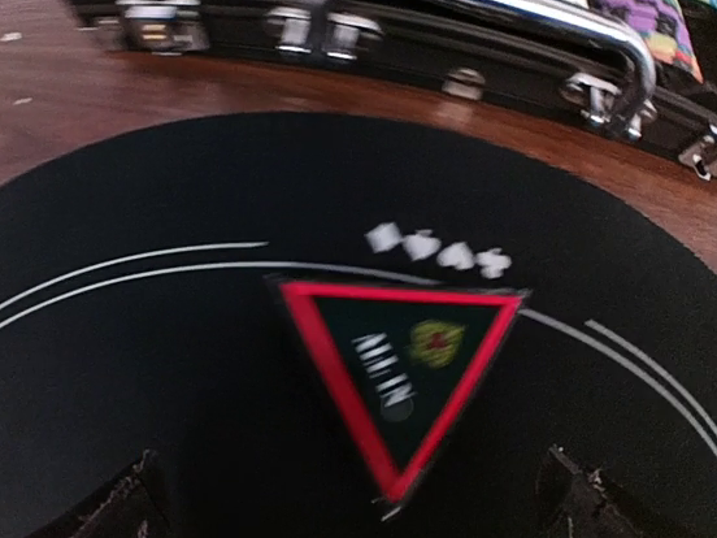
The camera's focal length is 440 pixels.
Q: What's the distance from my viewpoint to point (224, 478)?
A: 10.3 centimeters
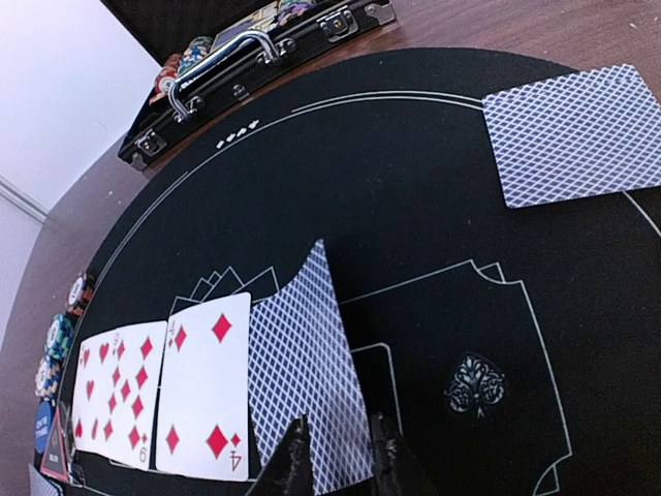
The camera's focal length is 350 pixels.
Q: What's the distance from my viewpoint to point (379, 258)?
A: 13.6 centimeters
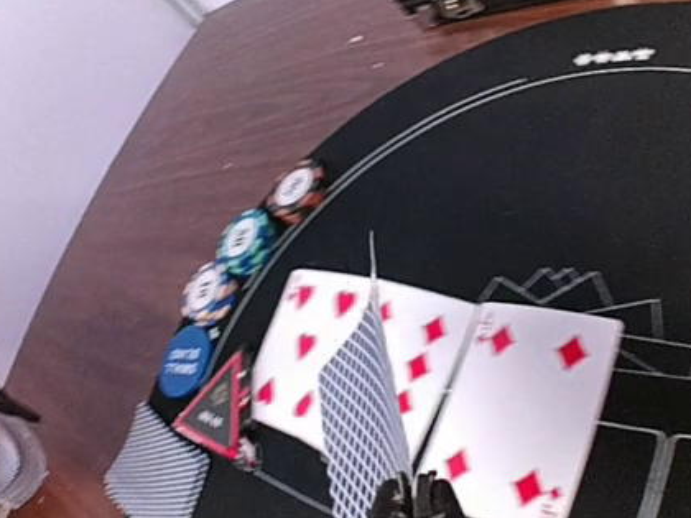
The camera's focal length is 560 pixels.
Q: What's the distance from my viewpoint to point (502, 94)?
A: 28.2 centimeters
